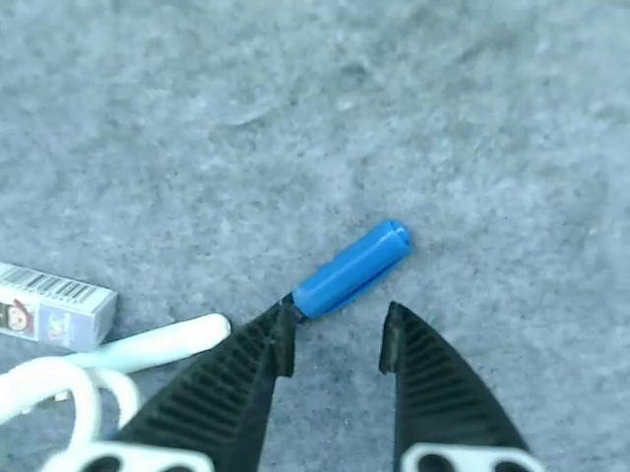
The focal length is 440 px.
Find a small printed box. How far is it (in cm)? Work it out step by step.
Position in the image: (55, 306)
Edge pixels: (44, 342), (60, 276)
Apparent size = √((60 - 44)² + (342 - 276)²) = 68 px
Physical size ≈ 2.3 cm
Distance = focal length × physical size / apparent size = 440 × 2.3 / 68 = 14.9 cm
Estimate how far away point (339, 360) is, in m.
0.169
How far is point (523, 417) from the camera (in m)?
0.169
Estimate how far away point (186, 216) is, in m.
0.152
